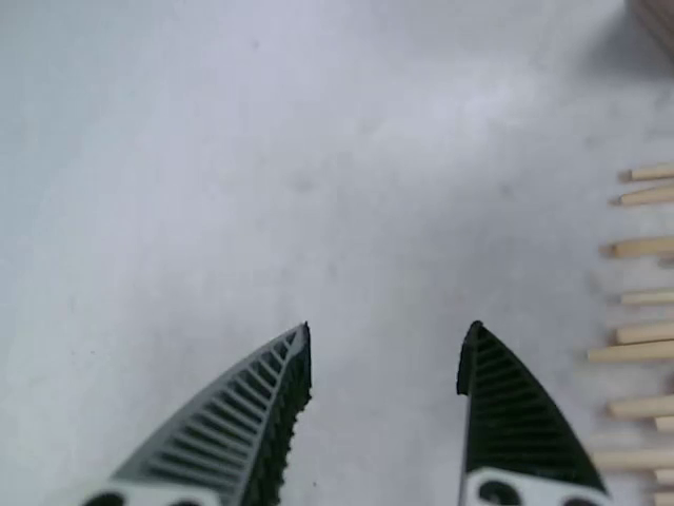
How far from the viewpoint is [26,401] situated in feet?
0.713

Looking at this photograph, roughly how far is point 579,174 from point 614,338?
2.34 inches

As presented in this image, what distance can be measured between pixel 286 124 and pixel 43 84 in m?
0.180

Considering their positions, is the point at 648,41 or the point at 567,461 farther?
the point at 648,41

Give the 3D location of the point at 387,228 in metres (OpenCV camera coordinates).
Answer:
(0.020, -0.011, 0.190)

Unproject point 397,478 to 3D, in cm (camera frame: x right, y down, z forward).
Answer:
(2.0, 7.4, 15.8)

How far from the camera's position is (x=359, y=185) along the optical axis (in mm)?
201

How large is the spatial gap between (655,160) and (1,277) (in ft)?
0.990

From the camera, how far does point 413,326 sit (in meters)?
0.174

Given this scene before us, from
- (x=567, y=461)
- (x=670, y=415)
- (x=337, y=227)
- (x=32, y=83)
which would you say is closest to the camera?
(x=567, y=461)

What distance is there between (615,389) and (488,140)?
9.9 centimetres

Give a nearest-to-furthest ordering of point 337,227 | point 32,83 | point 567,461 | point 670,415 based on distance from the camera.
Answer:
1. point 567,461
2. point 670,415
3. point 337,227
4. point 32,83

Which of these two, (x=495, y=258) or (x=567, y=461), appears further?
(x=495, y=258)

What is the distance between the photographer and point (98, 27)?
0.981ft

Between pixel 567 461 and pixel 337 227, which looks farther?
pixel 337 227

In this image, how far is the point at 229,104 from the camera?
0.790 ft

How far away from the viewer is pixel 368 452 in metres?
0.164

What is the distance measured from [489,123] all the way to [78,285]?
0.202m

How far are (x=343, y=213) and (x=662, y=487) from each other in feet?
0.456

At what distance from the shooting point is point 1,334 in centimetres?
23.6

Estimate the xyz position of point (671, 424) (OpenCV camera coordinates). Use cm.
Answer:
(9.9, 5.0, 14.0)

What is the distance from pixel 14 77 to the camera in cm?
31.1

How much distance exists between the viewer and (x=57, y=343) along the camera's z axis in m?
0.223
